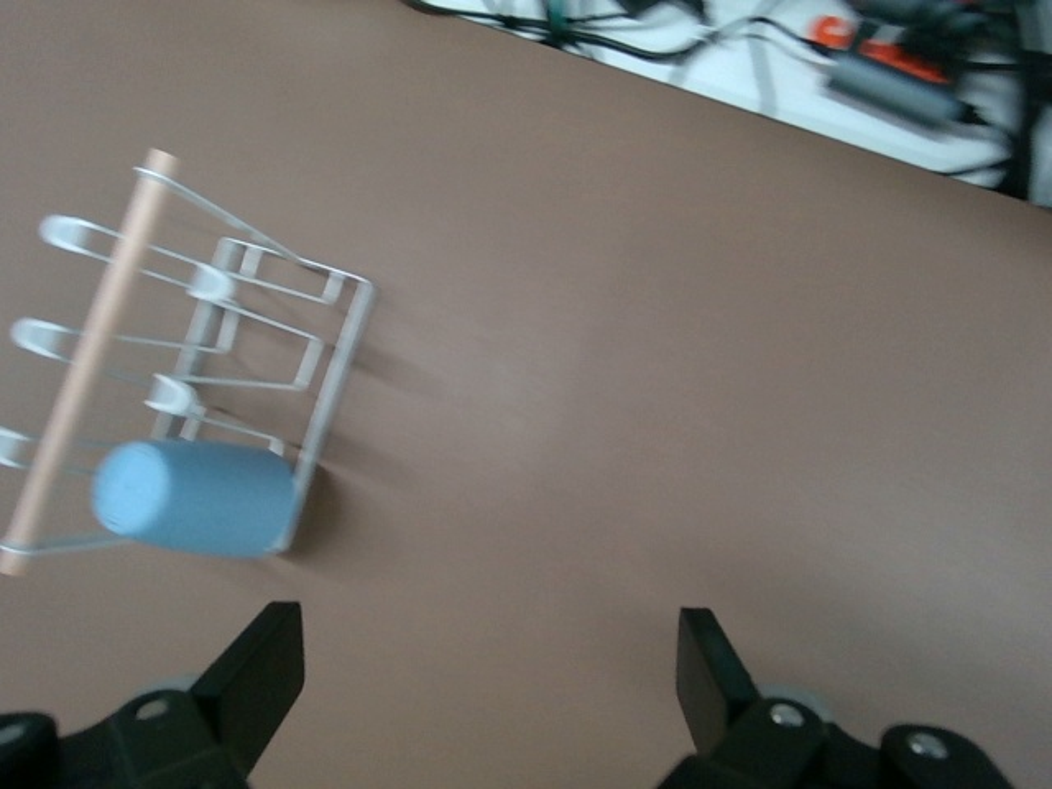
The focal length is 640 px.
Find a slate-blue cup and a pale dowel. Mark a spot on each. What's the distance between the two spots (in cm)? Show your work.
Slate-blue cup: pixel (194, 498), depth ~ 37.4 cm
Pale dowel: pixel (91, 354), depth ~ 35.3 cm
Difference in the image plane ~ 9.6 cm
Depth difference = 37.4 - 35.3 = 2.1 cm
Straight-line distance = sqrt(difference in the image plane**2 + depth difference**2) = sqrt(9.6**2 + 2.1**2) = 9.8 cm
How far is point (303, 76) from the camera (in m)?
0.543
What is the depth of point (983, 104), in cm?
46.0
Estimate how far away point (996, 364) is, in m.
0.445
